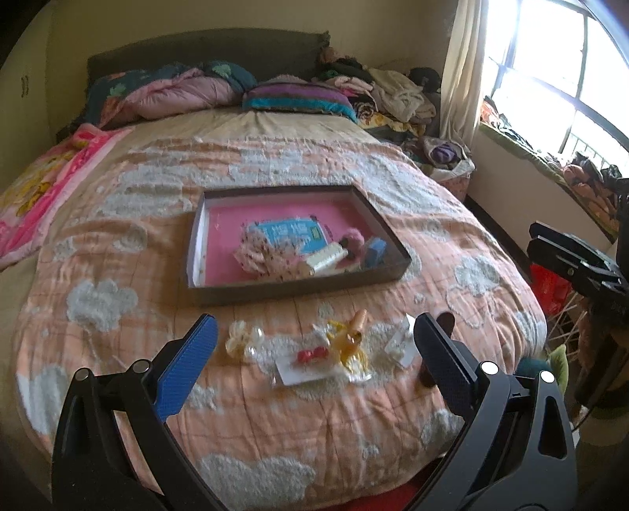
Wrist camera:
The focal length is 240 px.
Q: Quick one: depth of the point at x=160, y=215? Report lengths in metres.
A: It's 0.384 m away.
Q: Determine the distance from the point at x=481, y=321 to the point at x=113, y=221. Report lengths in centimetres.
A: Around 67.1 cm, point to point.
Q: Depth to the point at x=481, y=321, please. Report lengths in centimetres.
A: 31.4 cm, roughly.
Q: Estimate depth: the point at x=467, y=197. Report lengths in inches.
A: Estimated at 65.0 in.
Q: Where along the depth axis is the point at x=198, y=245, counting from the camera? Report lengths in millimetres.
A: I'd estimate 333 mm.
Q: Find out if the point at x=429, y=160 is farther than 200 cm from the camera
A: no
